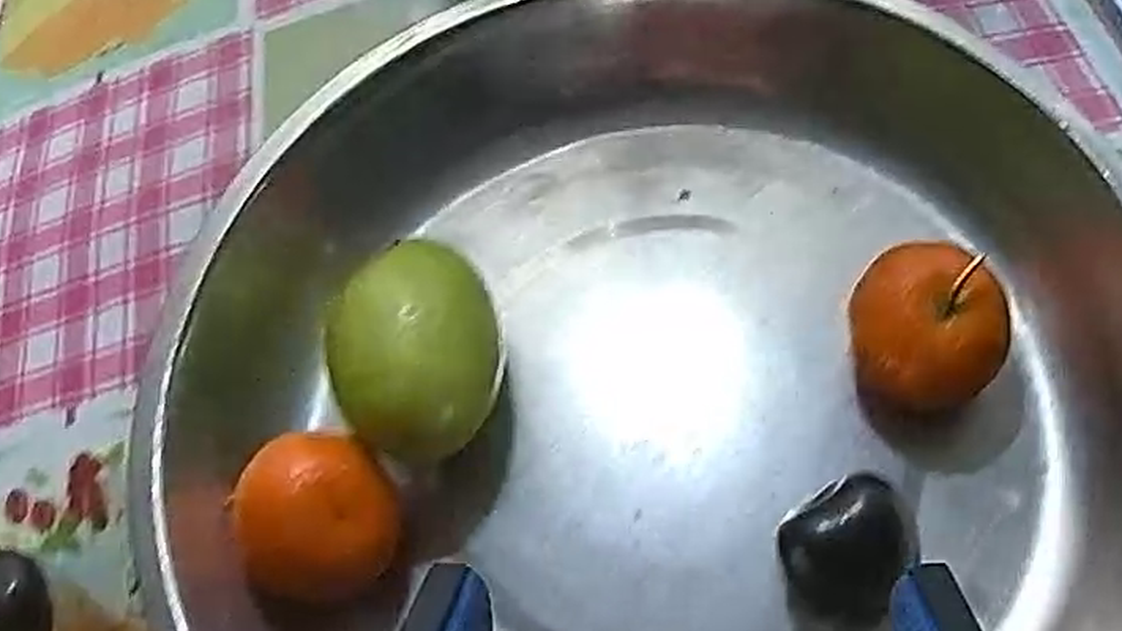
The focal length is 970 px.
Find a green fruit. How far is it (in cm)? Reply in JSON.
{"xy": [411, 327], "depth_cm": 18.9}
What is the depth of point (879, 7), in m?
0.225
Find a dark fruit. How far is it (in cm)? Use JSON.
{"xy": [848, 540], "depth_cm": 17.9}
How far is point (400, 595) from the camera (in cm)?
19.9
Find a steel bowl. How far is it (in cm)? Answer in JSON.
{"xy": [673, 163], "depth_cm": 24.5}
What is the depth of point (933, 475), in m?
0.205
